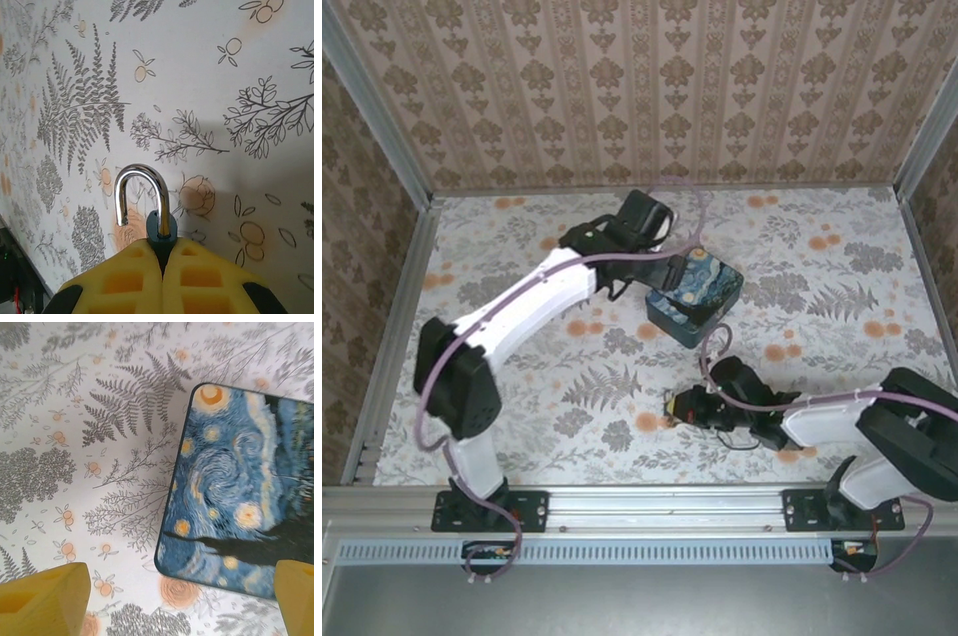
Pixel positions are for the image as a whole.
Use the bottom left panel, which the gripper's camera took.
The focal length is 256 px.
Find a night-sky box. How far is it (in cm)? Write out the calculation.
Location: (248, 492)
Opposite edges: (228, 590), (272, 395)
Apparent size = √((272 - 228)² + (590 - 395)²) = 200 px
Actual size ≈ 17.2 cm
Distance from the camera = focal length · actual size / apparent size = 256 · 17.2 / 200 = 22.0 cm
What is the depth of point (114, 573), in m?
0.272
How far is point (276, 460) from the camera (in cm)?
21.7
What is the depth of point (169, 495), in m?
0.212
